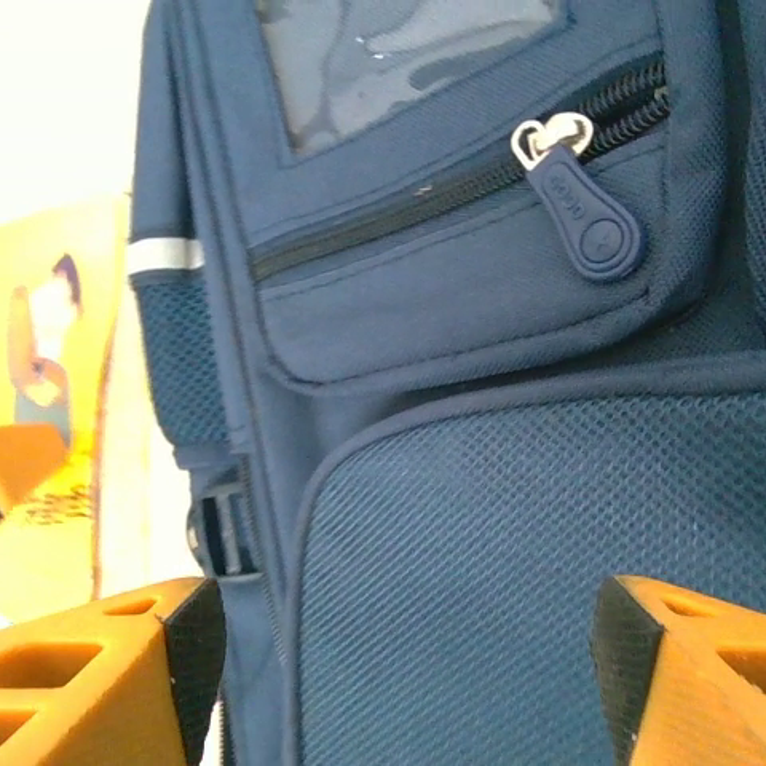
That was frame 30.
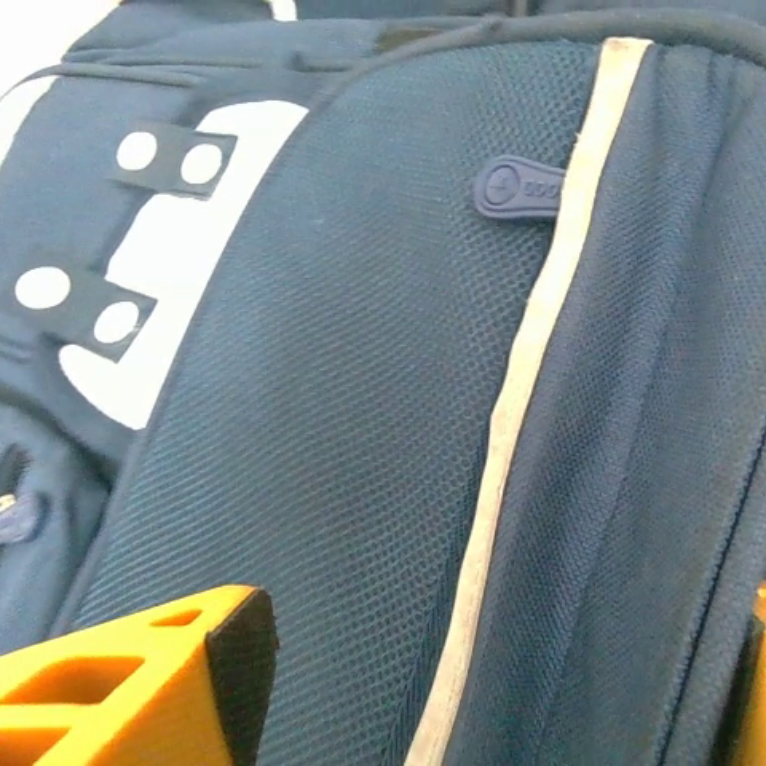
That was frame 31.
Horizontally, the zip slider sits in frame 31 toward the left.
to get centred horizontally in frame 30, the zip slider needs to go left.
